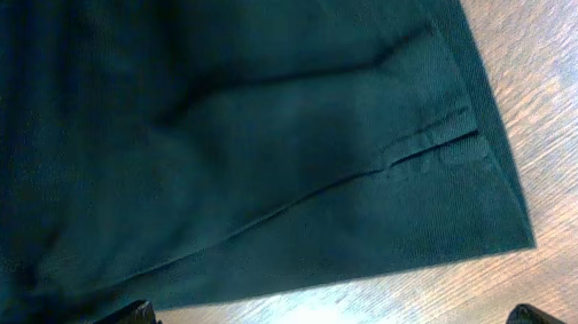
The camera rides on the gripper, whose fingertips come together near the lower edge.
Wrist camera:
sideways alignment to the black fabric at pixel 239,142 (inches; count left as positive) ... 2.0
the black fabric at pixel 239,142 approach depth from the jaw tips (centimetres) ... 11.9
